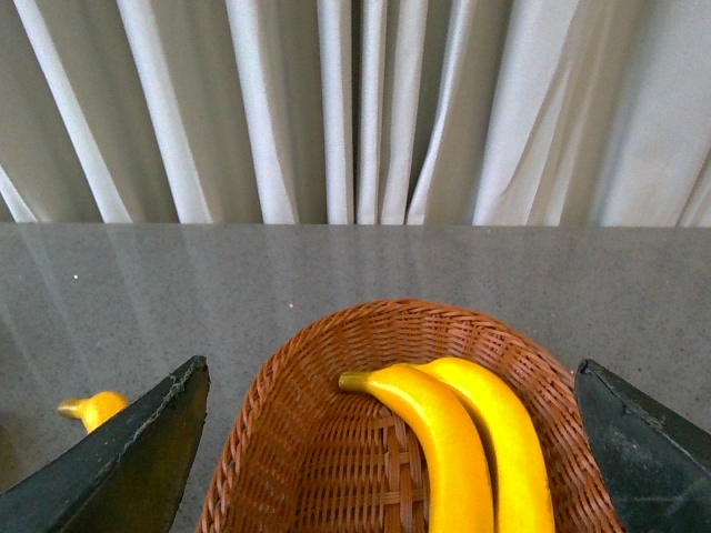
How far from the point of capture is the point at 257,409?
0.30m

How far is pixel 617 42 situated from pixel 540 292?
0.31 meters

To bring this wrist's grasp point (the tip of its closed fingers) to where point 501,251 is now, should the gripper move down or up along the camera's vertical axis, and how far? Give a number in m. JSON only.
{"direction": "up", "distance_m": 0.049}

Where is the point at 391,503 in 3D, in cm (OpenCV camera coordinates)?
(2.4, 15.4, 29.2)

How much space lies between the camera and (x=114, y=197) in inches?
25.96

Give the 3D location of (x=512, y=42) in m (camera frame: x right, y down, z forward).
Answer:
(0.179, -0.260, 0.499)

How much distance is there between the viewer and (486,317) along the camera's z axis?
1.210 ft

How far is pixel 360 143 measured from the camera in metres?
0.59

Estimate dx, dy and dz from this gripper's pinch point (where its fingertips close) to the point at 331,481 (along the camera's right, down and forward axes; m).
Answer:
(-0.025, 0.125, 0.208)

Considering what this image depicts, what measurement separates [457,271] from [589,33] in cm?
30.4

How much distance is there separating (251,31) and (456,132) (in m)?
0.28

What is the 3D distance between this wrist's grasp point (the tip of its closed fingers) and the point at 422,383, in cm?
24.1

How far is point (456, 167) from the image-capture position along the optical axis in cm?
61.1

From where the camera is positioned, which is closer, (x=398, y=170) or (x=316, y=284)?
(x=316, y=284)

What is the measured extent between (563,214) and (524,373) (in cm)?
38.7

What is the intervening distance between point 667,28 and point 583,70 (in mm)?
92

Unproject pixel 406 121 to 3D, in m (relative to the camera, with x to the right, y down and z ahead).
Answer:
(0.063, -0.189, 0.556)

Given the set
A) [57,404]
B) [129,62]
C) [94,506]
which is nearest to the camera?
[94,506]

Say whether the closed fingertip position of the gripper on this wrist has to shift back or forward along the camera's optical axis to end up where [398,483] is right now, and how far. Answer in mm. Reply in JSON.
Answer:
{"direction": "forward", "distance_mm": 203}

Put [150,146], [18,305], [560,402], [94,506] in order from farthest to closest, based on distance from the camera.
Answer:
[150,146] > [18,305] > [560,402] > [94,506]

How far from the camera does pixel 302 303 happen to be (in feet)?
1.65

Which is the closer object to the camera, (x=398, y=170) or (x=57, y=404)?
(x=57, y=404)

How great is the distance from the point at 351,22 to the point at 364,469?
1.556 feet

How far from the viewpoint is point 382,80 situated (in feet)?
1.74

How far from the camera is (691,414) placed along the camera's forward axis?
0.36 meters

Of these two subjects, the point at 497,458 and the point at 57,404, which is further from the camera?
the point at 57,404

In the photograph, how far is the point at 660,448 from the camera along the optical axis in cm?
7.5
